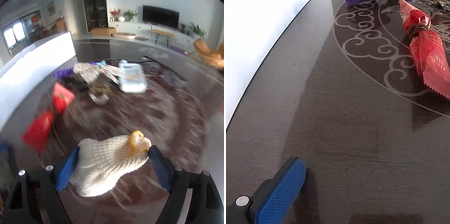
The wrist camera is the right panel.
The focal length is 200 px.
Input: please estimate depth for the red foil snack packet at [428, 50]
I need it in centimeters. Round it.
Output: 13 cm
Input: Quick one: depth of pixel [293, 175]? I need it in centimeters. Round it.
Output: 11 cm
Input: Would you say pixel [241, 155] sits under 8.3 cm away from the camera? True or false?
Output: False
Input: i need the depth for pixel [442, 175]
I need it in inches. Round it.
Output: 4 in
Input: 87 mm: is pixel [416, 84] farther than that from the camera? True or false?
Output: True
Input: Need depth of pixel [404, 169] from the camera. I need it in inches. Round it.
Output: 4 in
